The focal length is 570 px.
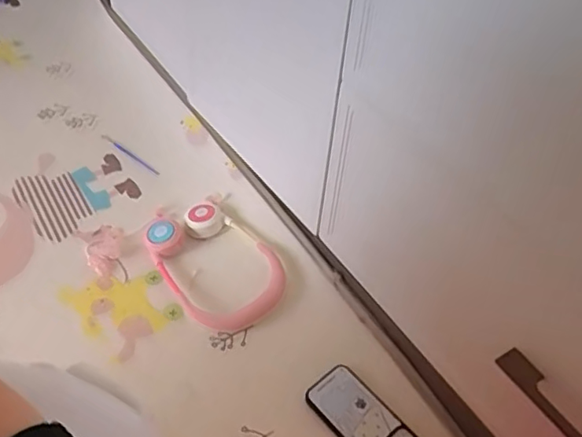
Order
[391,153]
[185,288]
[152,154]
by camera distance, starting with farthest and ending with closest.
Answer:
[152,154], [185,288], [391,153]

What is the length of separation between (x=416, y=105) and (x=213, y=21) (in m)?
0.657

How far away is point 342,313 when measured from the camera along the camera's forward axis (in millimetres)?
819

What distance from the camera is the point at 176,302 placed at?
849 mm

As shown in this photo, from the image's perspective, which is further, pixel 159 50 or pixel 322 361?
pixel 159 50

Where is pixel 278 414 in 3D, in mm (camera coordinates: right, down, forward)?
(-16, 255, 735)

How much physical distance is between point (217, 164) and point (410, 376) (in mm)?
509

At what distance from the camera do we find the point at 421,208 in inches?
26.96

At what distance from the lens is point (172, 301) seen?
2.799 feet

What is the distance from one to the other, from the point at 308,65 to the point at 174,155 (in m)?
0.375

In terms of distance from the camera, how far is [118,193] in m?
1.013

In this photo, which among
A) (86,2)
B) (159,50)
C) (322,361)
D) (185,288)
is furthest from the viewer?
(86,2)

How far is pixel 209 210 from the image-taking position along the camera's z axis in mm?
951

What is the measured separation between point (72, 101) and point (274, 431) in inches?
33.36

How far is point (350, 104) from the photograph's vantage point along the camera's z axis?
70.2 cm

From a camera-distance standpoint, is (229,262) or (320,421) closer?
(320,421)

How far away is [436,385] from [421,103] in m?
0.379

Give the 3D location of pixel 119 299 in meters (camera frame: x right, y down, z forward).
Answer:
(-0.261, 0.124, 0.862)

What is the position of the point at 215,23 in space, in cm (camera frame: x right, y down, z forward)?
(-14.6, -37.4, 108.7)

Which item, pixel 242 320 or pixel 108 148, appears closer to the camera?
pixel 242 320

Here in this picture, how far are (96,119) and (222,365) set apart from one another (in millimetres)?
638

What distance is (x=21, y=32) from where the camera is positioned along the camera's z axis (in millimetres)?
1416

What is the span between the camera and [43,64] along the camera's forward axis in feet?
4.283
